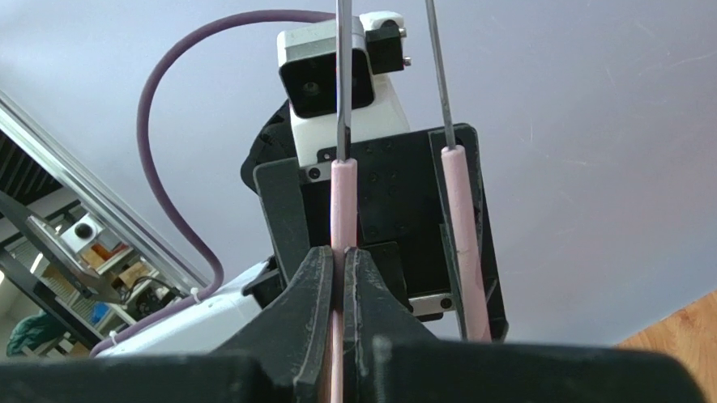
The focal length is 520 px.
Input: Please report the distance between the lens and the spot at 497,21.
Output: Approx. 21.9 inches
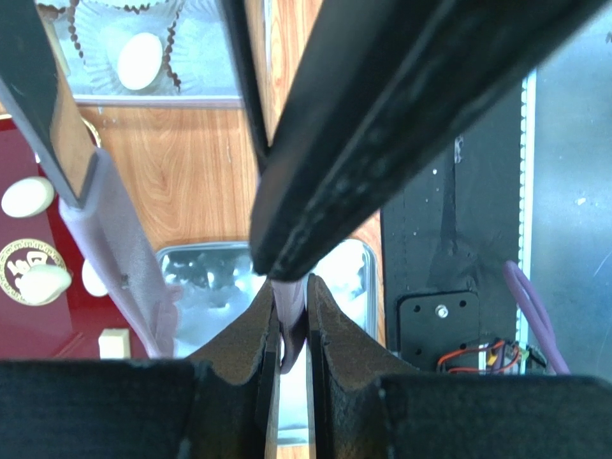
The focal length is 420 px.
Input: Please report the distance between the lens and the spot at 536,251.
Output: Approx. 14.1 inches
